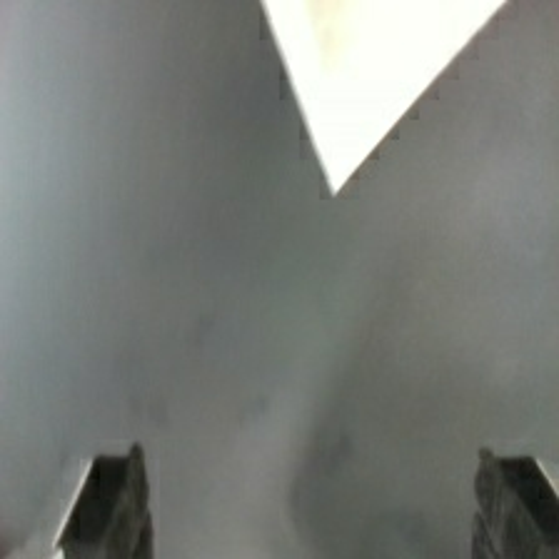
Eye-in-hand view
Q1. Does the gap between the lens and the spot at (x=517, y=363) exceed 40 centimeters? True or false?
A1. False.

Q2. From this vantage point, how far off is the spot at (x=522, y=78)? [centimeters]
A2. That's 13.7 centimeters.

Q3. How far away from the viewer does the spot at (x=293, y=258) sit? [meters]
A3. The spot at (x=293, y=258) sits about 0.150 meters away.

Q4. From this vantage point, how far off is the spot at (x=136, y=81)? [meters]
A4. Around 0.132 meters.

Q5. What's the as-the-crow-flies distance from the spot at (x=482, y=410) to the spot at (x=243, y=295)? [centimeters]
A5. 10.7 centimeters or so.

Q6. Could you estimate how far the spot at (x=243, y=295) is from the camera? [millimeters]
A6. Roughly 153 millimeters.

